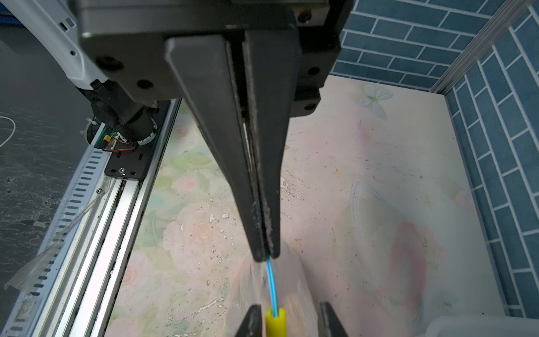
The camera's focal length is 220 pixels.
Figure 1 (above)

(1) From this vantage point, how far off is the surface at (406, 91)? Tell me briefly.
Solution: Its depth is about 626 mm.
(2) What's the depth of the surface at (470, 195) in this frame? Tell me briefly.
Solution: Close to 491 mm.
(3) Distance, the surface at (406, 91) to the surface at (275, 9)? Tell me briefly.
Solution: I get 689 mm.
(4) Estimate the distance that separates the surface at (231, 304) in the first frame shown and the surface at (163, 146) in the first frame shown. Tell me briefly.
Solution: Estimated: 329 mm.
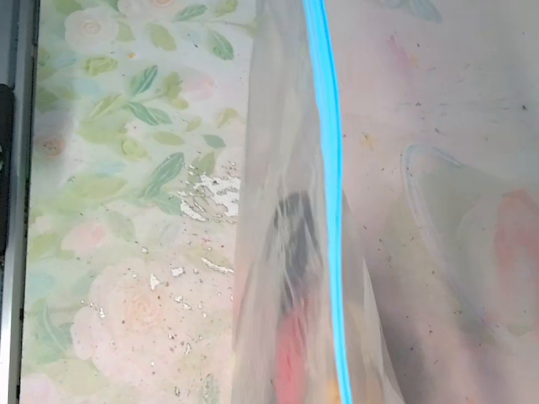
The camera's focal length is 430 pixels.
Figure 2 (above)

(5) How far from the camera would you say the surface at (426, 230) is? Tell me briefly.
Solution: 459 mm.
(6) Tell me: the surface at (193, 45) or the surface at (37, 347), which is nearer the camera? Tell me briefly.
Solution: The surface at (37, 347) is nearer.
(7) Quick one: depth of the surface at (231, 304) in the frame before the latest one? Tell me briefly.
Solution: Around 363 mm.
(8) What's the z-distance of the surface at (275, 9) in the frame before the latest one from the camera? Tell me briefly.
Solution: 79 mm, roughly.
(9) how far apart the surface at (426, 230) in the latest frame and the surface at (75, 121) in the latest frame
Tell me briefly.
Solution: It's about 414 mm.
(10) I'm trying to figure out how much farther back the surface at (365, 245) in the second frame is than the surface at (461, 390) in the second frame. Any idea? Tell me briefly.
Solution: Close to 85 mm.
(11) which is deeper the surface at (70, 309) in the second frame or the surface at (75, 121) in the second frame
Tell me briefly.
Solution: The surface at (75, 121) in the second frame is the farther one.
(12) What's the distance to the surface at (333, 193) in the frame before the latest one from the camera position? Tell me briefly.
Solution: Somewhere near 470 mm.
